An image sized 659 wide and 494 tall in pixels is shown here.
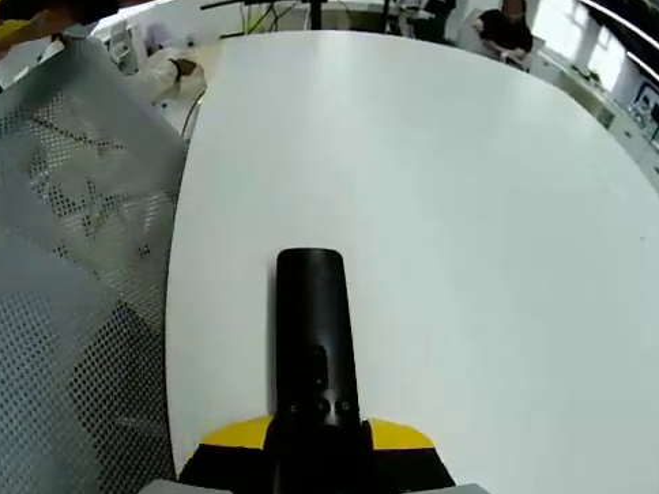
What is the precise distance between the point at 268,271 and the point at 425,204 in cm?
12.6

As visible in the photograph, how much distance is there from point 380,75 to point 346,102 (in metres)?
0.129

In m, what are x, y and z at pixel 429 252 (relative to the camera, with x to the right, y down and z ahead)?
(0.066, 0.003, 0.183)

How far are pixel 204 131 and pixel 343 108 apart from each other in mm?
148

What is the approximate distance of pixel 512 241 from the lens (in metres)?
0.197

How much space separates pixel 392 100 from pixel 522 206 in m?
0.196

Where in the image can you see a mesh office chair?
[26,298]

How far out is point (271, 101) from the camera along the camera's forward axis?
294mm

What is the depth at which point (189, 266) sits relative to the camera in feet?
0.537

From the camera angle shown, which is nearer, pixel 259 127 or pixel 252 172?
pixel 252 172

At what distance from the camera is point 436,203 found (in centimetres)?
21.1

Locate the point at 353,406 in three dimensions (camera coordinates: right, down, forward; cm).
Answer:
(1.1, 6.6, 10.6)

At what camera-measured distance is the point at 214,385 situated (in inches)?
4.90

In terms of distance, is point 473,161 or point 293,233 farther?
point 473,161

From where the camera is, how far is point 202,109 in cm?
28.3

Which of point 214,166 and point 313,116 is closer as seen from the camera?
point 214,166

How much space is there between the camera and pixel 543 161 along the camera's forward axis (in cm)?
28.8

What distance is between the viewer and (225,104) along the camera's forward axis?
29.0cm
